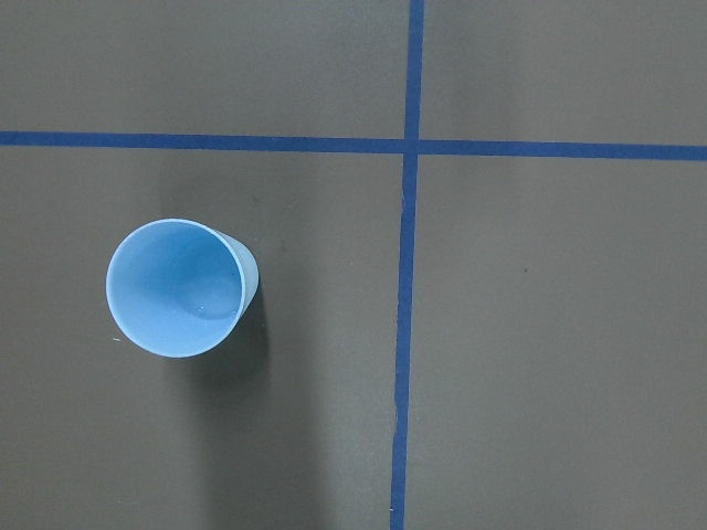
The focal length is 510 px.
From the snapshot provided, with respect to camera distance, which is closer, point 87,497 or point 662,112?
point 662,112

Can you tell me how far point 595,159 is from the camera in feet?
1.150

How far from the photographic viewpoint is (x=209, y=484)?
0.374m

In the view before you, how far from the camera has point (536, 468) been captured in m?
0.365

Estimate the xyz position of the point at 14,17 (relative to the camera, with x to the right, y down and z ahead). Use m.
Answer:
(-0.239, -0.174, 0.357)

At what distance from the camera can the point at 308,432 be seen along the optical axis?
369 millimetres

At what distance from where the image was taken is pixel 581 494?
1.198 ft

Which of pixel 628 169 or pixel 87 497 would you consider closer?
pixel 628 169

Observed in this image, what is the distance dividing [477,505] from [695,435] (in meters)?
0.162

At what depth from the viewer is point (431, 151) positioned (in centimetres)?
35.4

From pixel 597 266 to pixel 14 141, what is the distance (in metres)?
0.421

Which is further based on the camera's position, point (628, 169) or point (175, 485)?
point (175, 485)

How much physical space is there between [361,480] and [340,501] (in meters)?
0.022

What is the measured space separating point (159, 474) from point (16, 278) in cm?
17.7

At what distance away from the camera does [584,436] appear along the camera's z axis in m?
0.362

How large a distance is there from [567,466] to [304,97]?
321mm

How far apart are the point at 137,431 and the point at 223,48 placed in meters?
0.282

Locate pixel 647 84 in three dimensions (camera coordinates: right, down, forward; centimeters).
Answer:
(20.1, -12.2, 34.6)

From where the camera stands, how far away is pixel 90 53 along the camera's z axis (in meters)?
0.357

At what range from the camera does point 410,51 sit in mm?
350

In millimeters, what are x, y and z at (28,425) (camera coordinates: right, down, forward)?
(-241, 120, 376)
